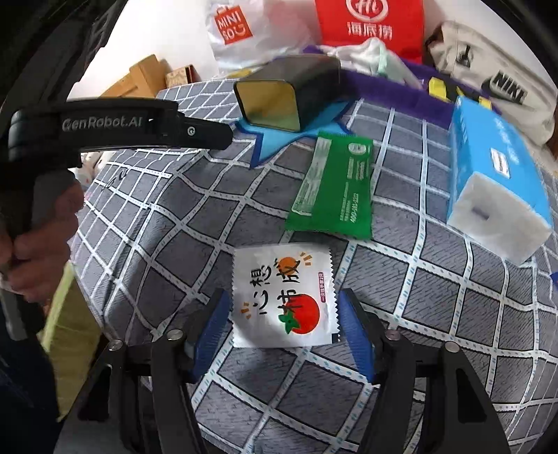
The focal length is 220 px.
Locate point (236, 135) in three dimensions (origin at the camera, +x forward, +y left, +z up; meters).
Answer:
(0.226, 0.054, 0.118)

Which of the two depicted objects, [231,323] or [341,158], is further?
[341,158]

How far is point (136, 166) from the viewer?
23.1cm

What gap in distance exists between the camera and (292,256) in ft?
0.446

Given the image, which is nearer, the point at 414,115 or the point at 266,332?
the point at 266,332

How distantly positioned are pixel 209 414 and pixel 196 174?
0.201m

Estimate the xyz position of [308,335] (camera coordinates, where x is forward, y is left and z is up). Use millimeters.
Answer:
(112, -14, -55)

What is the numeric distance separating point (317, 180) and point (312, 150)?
4.3 centimetres

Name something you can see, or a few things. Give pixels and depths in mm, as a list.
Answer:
- green packet (332, 185): 155 mm
- checked bedspread (453, 303): 100 mm

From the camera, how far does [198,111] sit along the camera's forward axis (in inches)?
11.44

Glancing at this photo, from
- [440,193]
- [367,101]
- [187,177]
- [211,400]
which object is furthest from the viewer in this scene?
[367,101]

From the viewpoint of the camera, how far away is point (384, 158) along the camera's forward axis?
170mm

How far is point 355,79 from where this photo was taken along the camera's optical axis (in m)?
0.213

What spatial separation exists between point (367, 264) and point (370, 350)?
0.066 m

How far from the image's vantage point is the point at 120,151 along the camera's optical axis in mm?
280

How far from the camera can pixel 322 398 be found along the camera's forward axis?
0.090 metres

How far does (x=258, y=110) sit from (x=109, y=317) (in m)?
0.261

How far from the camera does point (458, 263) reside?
4.32 inches
